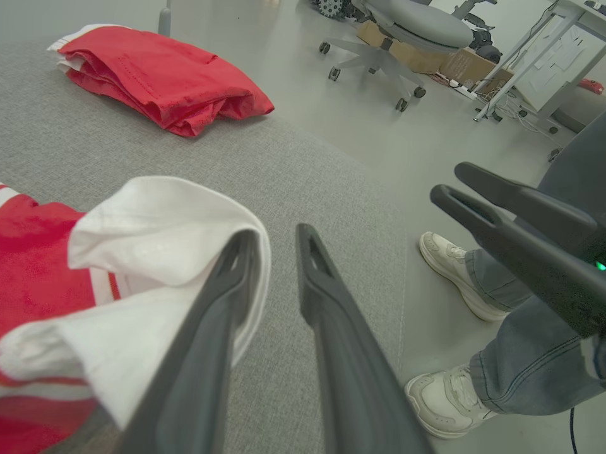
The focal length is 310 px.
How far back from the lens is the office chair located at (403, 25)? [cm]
132.3 centimeters.
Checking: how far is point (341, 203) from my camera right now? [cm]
30.6 centimeters.
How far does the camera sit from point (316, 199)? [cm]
29.4 centimeters.
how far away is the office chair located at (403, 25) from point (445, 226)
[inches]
34.8 inches.
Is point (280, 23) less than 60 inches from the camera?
No.
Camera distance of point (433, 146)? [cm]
151.4 centimeters.
